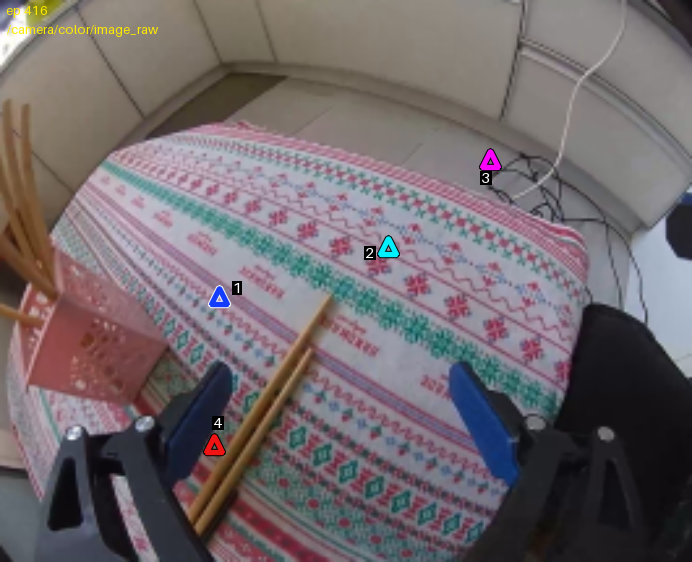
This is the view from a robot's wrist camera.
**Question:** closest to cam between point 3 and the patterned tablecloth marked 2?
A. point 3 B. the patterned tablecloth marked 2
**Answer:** B. the patterned tablecloth marked 2

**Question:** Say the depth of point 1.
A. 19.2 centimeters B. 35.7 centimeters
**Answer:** A. 19.2 centimeters

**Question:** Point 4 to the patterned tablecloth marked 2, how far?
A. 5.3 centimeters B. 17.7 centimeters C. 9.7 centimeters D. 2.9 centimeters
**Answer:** B. 17.7 centimeters

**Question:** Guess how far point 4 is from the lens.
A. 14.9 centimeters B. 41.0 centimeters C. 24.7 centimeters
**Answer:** A. 14.9 centimeters

